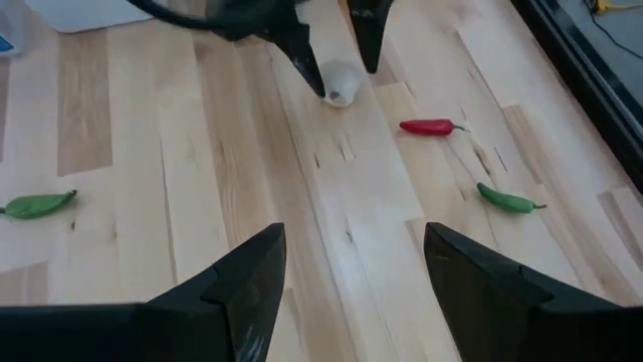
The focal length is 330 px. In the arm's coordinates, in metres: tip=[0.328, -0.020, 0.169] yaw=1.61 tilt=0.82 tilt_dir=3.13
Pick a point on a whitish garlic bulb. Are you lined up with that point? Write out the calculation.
Whitish garlic bulb: pixel (343, 74)
Going straight down, the gripper lands at: (326, 298)
Offset right in the picture ≈ 0.014 m
Offset up in the picture ≈ 0.213 m
Picture right, in the arm's axes = (cos(yaw), sin(yaw)) = (cos(1.61), sin(1.61)) = (-0.039, 0.999)
Picture up, in the arm's axes = (-sin(yaw), cos(yaw)) = (-0.999, -0.039)
Move = offset right × picture right + offset up × picture up = 0.014 × (-0.039, 0.999) + 0.213 × (-0.999, -0.039) = (-0.213, 0.006) m
New position = tip + move = (0.328, -0.020) + (-0.213, 0.006) = (0.115, -0.014) m
Length of the move = √((-0.213)² + 0.006²) = 0.213 m
Lined up (within 0.02 m)? 0.213 ≥ 0.02, so no
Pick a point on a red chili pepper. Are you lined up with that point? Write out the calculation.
Red chili pepper: pixel (427, 127)
Going straight down, the gripper lands at: (326, 298)
Offset right in the picture ≈ 0.099 m
Offset up in the picture ≈ 0.160 m
Picture right, in the arm's axes = (cos(yaw), sin(yaw)) = (cos(1.61), sin(1.61)) = (-0.039, 0.999)
Picture up, in the arm's axes = (-sin(yaw), cos(yaw)) = (-0.999, -0.039)
Move = offset right × picture right + offset up × picture up = 0.099 × (-0.039, 0.999) + 0.160 × (-0.999, -0.039) = (-0.164, 0.093) m
New position = tip + move = (0.328, -0.020) + (-0.164, 0.093) = (0.164, 0.073) m
Length of the move = √((-0.164)² + 0.093²) = 0.189 m
Lined up (within 0.02 m)? 0.189 ≥ 0.02, so no
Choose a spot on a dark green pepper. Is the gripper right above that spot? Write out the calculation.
Dark green pepper: pixel (512, 204)
Going straight down, the gripper lands at: (326, 298)
Offset right in the picture ≈ 0.170 m
Offset up in the picture ≈ 0.081 m
Picture right, in the arm's axes = (cos(yaw), sin(yaw)) = (cos(1.61), sin(1.61)) = (-0.039, 0.999)
Picture up, in the arm's axes = (-sin(yaw), cos(yaw)) = (-0.999, -0.039)
Move = offset right × picture right + offset up × picture up = 0.170 × (-0.039, 0.999) + 0.081 × (-0.999, -0.039) = (-0.088, 0.167) m
New position = tip + move = (0.328, -0.020) + (-0.088, 0.167) = (0.240, 0.147) m
Length of the move = √((-0.088)² + 0.167²) = 0.189 m
Lined up (within 0.02 m)? 0.189 ≥ 0.02, so no
